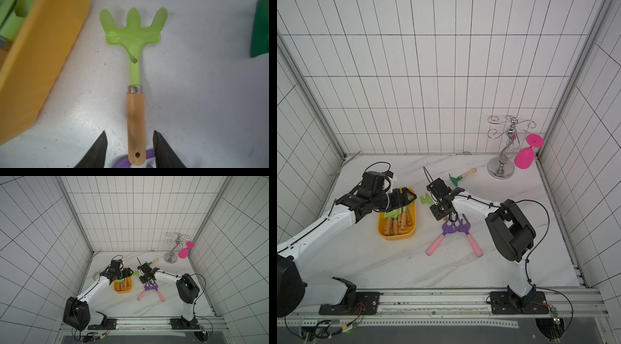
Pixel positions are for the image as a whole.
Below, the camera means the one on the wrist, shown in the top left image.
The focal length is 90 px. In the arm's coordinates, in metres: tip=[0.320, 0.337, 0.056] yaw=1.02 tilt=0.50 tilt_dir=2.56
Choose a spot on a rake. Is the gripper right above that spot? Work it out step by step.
Rake: at (135, 101)
Where the gripper would land: (131, 131)
Error right in the image ≈ 0.005 m
Error up in the image ≈ 0.031 m
Image right, in the arm's axes = (cos(yaw), sin(yaw)) = (cos(1.02), sin(1.02)) = (0.523, 0.852)
Image up, in the arm's axes = (-sin(yaw), cos(yaw)) = (-0.852, 0.523)
Move = error right · image right + error up · image up = 0.005 · (0.523, 0.852) + 0.031 · (-0.852, 0.523) = (-0.024, 0.020) m
Target = tip + move = (0.320, 0.337) + (-0.024, 0.020) = (0.296, 0.357) m
Distance to move = √((-0.024)² + 0.020²) = 0.031 m
Lined up (within 0.02 m)? 0.031 ≥ 0.02, so no
